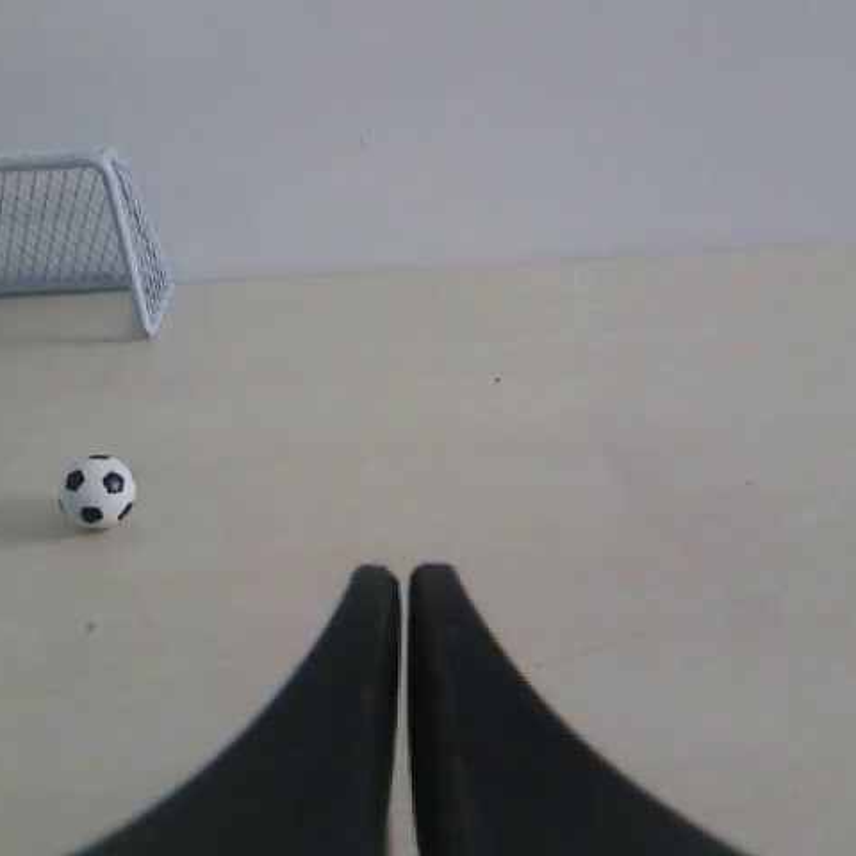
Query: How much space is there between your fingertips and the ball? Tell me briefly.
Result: The gap between the jaw tips and the ball is about 33.7cm.
